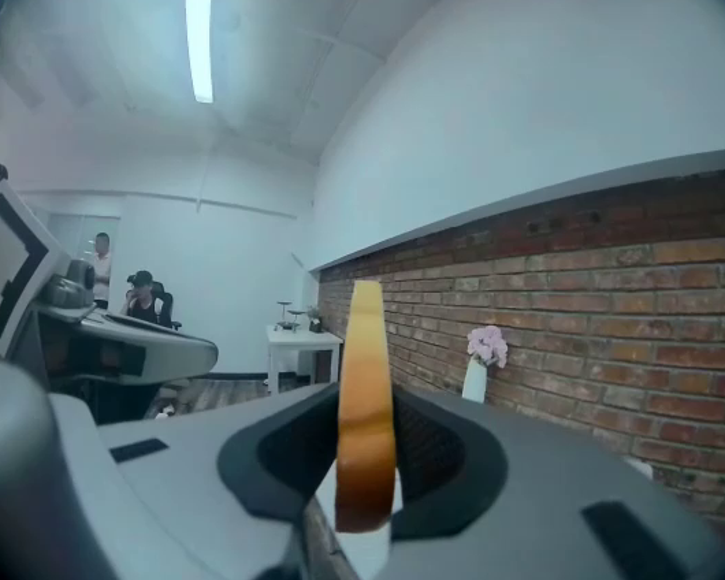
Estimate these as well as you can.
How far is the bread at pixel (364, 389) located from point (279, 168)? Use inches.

Approximately 120.1 inches

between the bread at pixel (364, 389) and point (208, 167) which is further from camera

Point (208, 167)

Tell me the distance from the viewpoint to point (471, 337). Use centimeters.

Approximately 62.1 centimeters

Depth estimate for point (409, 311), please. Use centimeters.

Approximately 103.9 centimeters

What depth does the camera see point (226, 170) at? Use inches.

Approximately 83.0 inches

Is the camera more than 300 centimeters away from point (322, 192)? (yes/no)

No

